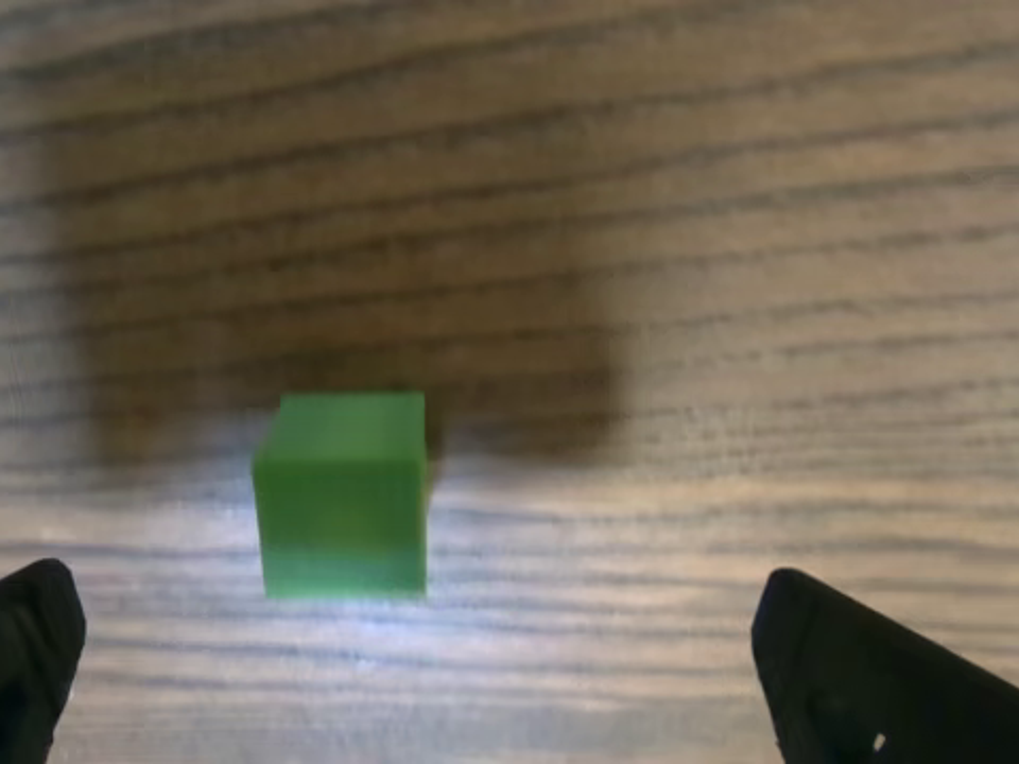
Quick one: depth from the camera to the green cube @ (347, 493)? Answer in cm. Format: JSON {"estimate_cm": 10.7}
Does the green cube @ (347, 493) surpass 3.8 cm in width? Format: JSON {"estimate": false}
